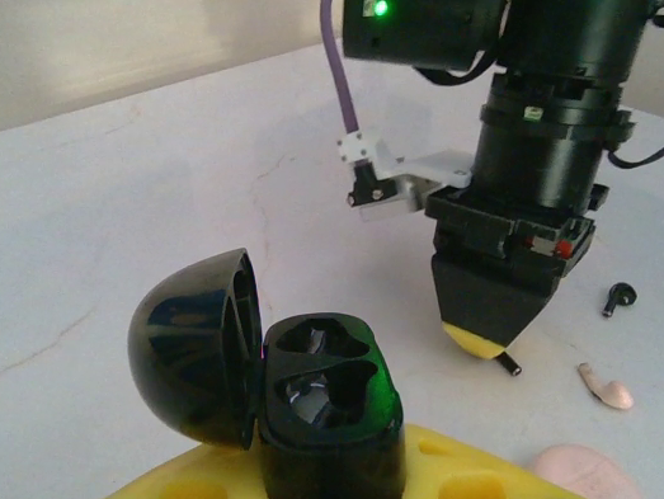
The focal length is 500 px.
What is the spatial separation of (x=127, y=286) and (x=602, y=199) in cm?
28.6

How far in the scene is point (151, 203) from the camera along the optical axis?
15.64 inches

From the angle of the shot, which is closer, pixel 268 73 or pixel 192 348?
pixel 192 348

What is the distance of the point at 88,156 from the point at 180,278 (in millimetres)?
433

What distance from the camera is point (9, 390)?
256 millimetres

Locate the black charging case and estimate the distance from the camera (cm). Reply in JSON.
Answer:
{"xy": [326, 434], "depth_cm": 6.3}

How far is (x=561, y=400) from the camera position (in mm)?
273

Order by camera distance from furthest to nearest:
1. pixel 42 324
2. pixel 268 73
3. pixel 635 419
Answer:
pixel 268 73, pixel 42 324, pixel 635 419

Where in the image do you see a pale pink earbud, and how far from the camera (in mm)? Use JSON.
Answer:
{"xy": [604, 387], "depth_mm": 275}

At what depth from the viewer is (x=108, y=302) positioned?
0.310 m

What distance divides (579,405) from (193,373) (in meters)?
0.270

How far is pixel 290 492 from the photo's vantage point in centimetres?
6.3

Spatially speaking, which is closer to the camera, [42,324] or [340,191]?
[42,324]

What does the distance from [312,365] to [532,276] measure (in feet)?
0.581

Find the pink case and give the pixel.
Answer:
[589, 488]

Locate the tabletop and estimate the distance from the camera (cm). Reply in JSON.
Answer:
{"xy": [113, 193], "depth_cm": 40.5}

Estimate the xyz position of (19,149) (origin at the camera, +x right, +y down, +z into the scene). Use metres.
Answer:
(-0.284, -0.091, 0.452)

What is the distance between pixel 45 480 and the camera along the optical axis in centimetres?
22.1

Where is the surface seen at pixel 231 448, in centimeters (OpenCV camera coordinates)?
(-1.4, 2.7, 6.6)

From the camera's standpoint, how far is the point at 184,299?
0.069m

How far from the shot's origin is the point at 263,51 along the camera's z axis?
718mm
